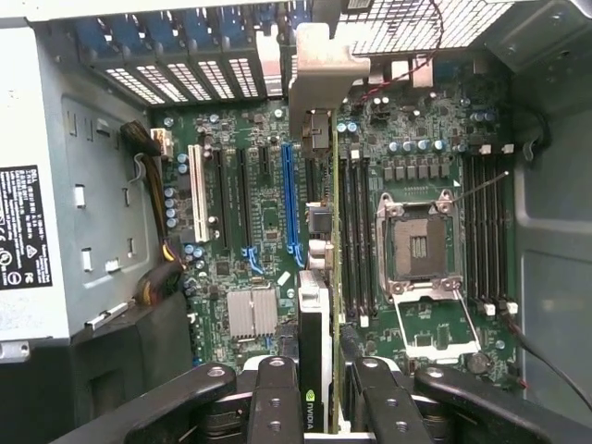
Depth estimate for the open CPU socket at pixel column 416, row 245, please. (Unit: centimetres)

It's 33.6 cm away.

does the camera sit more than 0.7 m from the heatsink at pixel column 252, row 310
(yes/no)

no

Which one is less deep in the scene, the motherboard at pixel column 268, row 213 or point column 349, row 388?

Point column 349, row 388 is nearer the lens.

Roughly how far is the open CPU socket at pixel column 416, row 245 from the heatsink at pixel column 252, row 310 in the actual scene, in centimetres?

About 16.2 cm.

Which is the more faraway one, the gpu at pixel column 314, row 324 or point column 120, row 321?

Point column 120, row 321 is further.

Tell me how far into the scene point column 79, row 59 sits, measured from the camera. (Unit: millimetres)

Its depth is about 222 mm.

